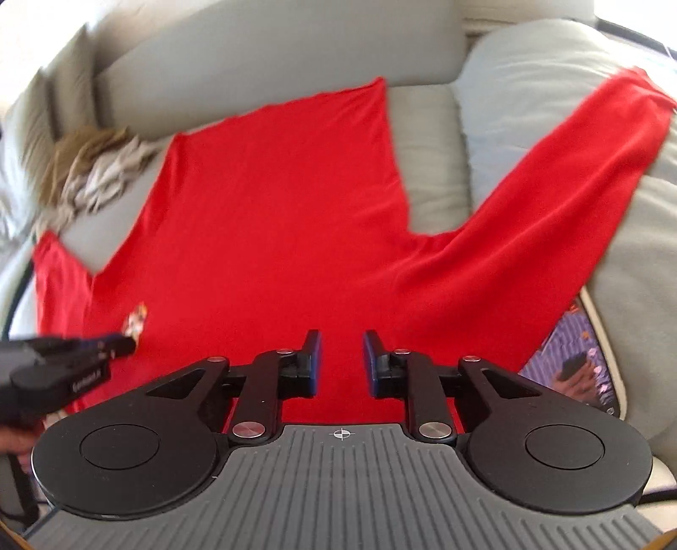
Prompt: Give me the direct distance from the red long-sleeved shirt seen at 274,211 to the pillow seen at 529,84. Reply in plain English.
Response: Estimated: 326 millimetres.

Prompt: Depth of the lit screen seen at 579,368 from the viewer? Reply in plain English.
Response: Estimated at 143 millimetres.

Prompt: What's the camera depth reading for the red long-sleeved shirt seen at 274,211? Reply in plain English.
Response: It's about 314 millimetres away.

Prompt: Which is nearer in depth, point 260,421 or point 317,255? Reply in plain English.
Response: Pretty sure it's point 260,421.

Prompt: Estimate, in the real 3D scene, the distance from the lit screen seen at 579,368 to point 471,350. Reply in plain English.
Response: Approximately 72 millimetres.

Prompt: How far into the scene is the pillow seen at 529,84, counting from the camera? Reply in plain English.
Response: About 275 millimetres.

